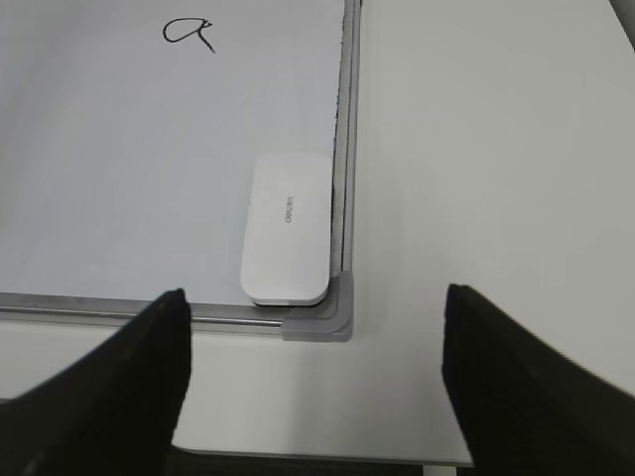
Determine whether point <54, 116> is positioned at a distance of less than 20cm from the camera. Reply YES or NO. NO.
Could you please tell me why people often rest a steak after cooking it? Resting helps the meat keep more of its juices when it is cut.
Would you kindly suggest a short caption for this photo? White eraser on a framed whiteboard
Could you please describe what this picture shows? A white rounded block, which looks like a board eraser, rests on a grey-framed whiteboard with a black pen mark, lying on a white table between two dark, blurry gripper fingers.
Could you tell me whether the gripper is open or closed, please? It is open.
